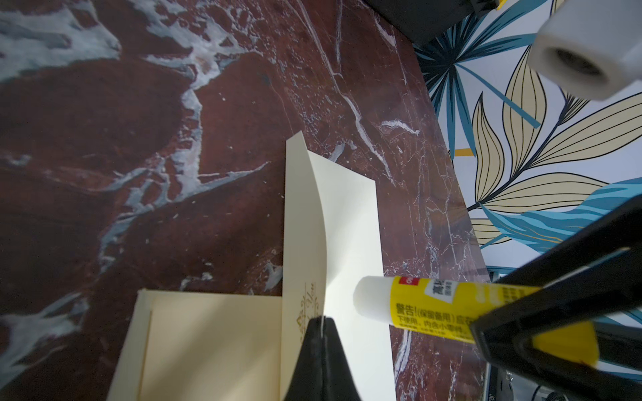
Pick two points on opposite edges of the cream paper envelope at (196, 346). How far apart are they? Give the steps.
Physical size ≈ 7.1 cm
Edge pixels: (123, 345), (279, 349)
Apparent size = √((279 − 123)² + (349 − 345)²) = 156 px
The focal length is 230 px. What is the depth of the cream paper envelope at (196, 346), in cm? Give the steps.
Depth = focal length × physical size / apparent size = 230 × 7.1 / 156 = 10.5 cm
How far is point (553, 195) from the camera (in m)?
0.440
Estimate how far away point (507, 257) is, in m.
0.523
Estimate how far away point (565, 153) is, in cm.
41.2
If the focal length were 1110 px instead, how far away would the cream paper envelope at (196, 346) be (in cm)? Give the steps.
Depth = focal length × physical size / apparent size = 1110 × 7.1 / 156 = 50.5 cm
